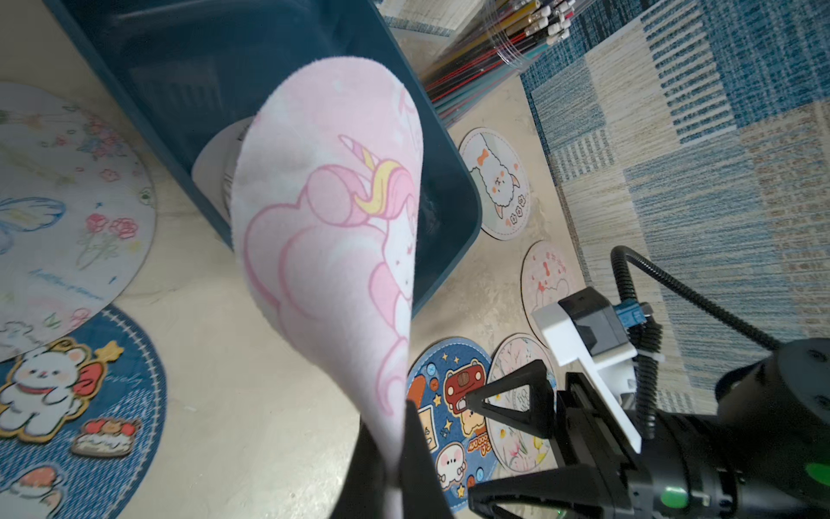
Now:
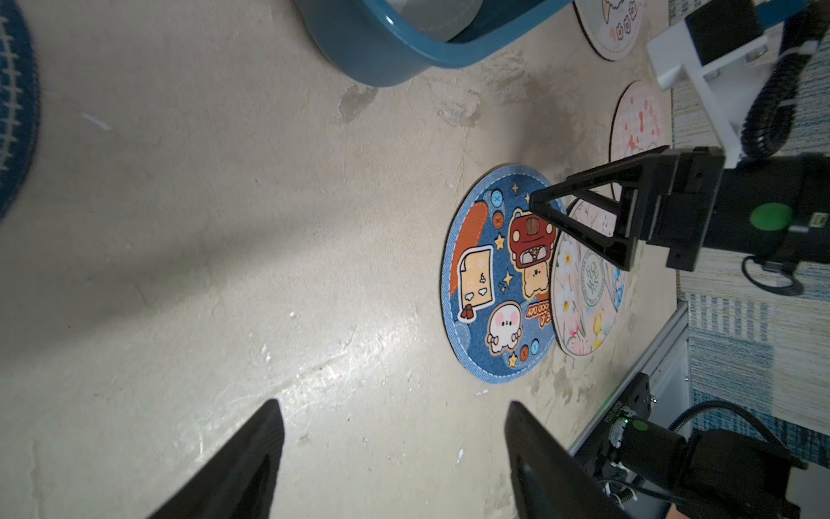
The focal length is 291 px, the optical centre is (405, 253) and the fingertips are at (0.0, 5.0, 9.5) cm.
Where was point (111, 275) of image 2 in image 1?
[191, 495]
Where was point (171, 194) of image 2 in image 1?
[225, 436]
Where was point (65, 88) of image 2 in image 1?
[176, 396]
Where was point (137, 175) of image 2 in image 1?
[208, 430]
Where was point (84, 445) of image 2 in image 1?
out of view
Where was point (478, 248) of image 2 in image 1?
[421, 409]
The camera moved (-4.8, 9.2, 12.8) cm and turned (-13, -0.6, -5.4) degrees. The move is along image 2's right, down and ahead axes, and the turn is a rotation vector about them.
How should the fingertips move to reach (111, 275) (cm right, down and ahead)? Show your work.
Same point in image 1: (191, 495)
Lens distortion: small, but non-square pixels can throw off triangulation
Estimated depth ≈ 12.0 cm
Right of the camera = (x − centre x) × depth / focal length = (111 − 405) × 12.0 / 291 = -12.1 cm
Down from the camera = (y − centre y) × depth / focal length = (275 − 253) × 12.0 / 291 = 0.9 cm
Offset = (right, down, depth) − fingertips = (-12.1, 0.9, 12.0) − (0.0, 5.0, 9.5) = (-12.1, -4.1, 2.5) cm
Would closing now pinch that exact spot? no
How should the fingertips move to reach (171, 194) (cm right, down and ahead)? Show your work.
Same point in image 1: (225, 436)
Lens distortion: small, but non-square pixels can throw off triangulation
Estimated depth ≈ 12.8 cm
Right of the camera ≈ -10.3 cm
Down from the camera ≈ -2.4 cm
Offset = (right, down, depth) − fingertips = (-10.3, -2.4, 12.8) − (0.0, 5.0, 9.5) = (-10.3, -7.4, 3.3) cm
Would closing now pinch that exact spot? no
